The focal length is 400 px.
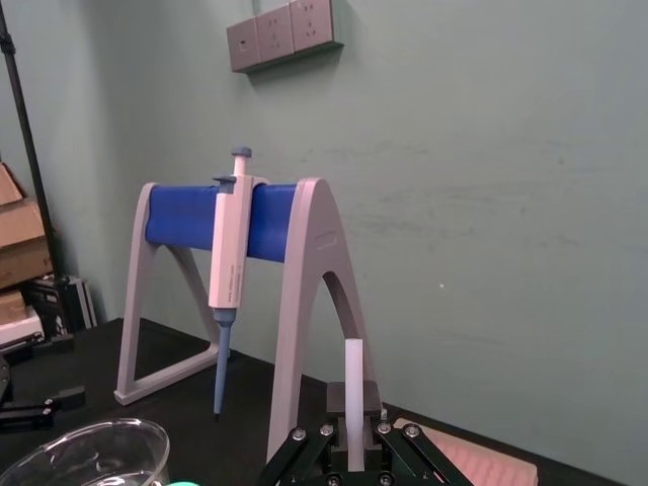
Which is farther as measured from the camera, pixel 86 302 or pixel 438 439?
pixel 86 302

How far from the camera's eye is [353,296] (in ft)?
1.24

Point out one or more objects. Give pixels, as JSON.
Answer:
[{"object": "rod", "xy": [354, 389]}]

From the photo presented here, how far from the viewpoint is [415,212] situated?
2.267ft

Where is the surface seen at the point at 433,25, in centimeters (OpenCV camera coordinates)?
(16.3, -34.4, 60.8)

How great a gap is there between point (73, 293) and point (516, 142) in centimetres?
155.5

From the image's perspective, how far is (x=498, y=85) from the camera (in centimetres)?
57.5

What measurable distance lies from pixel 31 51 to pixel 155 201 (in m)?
1.45

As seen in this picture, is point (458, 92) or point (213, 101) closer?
point (458, 92)

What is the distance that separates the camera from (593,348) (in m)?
0.58

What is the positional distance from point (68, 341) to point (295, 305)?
0.25 meters

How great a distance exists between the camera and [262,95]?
2.749 ft

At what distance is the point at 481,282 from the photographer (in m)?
0.65

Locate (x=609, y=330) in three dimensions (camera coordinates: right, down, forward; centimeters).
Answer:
(39.8, 11.5, 56.0)

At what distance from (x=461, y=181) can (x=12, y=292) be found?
5.616ft

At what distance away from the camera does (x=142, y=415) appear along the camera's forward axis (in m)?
0.48

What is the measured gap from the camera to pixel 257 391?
0.51m

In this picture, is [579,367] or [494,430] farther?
[494,430]
